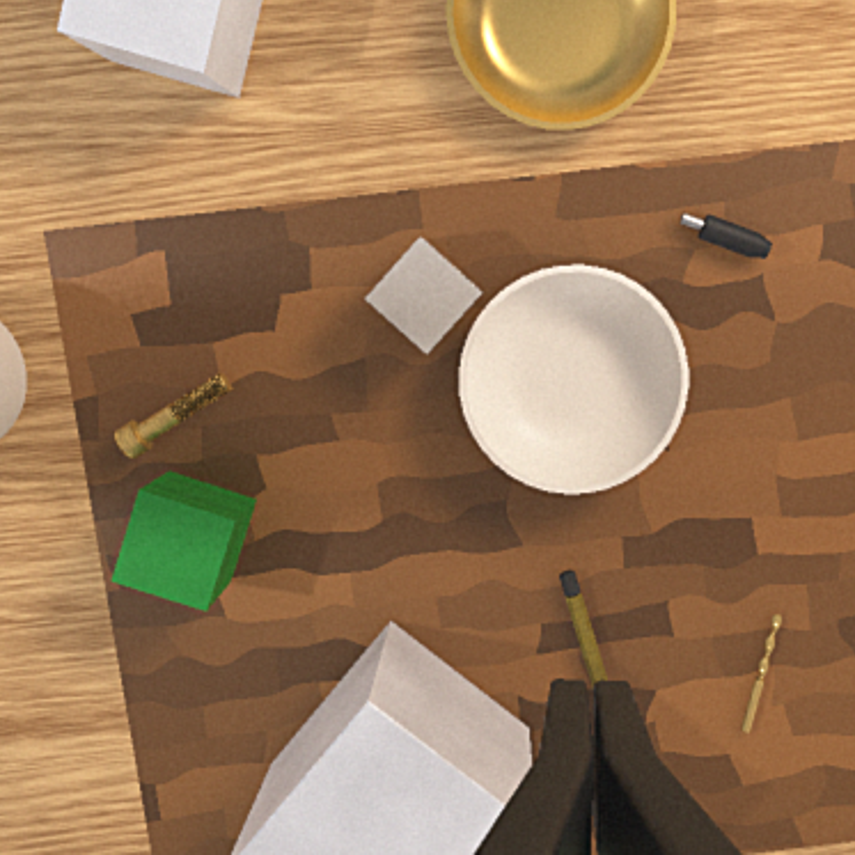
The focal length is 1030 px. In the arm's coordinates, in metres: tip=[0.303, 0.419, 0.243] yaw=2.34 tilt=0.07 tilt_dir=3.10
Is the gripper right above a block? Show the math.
Block: at (422, 294)
Going straight down, the gripper lands at: (523, 438)
Offset right in the picture ≈ -0.046 m
Offset up in the picture ≈ 0.065 m
Picture right, in the arm's axes = (cos(yaw), sin(yaw)) = (cos(2.34), sin(2.34)) = (-0.696, 0.718)
Picture up, in the arm's axes = (-sin(yaw), cos(yaw)) = (-0.718, -0.696)
Move = offset right × picture right + offset up × picture up = -0.046 × (-0.696, 0.718) + 0.065 × (-0.718, -0.696) = (-0.015, -0.078) m
Target = tip + move = (0.303, 0.419) + (-0.015, -0.078) = (0.288, 0.341) m
Distance to move = √((-0.015)² + (-0.078)²) = 0.079 m
Lined up (within 0.02 m)? 0.079 ≥ 0.02, so no
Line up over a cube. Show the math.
Cube: at (184, 539)
Going straight down, the gripper lands at: (523, 438)
Offset right in the picture ≈ -0.146 m
Offset up in the picture ≈ -0.042 m
Picture right, in the arm's axes = (cos(yaw), sin(yaw)) = (cos(2.34), sin(2.34)) = (-0.696, 0.718)
Picture up, in the arm's axes = (-sin(yaw), cos(yaw)) = (-0.718, -0.696)
Move = offset right × picture right + offset up × picture up = -0.146 × (-0.696, 0.718) + (-0.042) × (-0.718, -0.696) = (0.132, -0.076) m
Target = tip + move = (0.303, 0.419) + (0.132, -0.076) = (0.435, 0.343) m
Distance to move = √(0.132² + (-0.076)²) = 0.152 m
Lined up to begin with (within 0.02 m)? 0.152 ≥ 0.02, so no
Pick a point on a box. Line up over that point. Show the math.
Box: at (390, 764)
Going straight down, the gripper lands at: (523, 438)
Offset right in the picture ≈ -0.053 m
Offset up in the picture ≈ -0.118 m
Picture right, in the arm's axes = (cos(yaw), sin(yaw)) = (cos(2.34), sin(2.34)) = (-0.696, 0.718)
Picture up, in the arm's axes = (-sin(yaw), cos(yaw)) = (-0.718, -0.696)
Move = offset right × picture right + offset up × picture up = -0.053 × (-0.696, 0.718) + (-0.118) × (-0.718, -0.696) = (0.122, 0.044) m
Target = tip + move = (0.303, 0.419) + (0.122, 0.044) = (0.425, 0.463) m
Distance to move = √(0.122² + 0.044²) = 0.130 m
Lined up to begin with (within 0.02 m)? 0.130 ≥ 0.02, so no
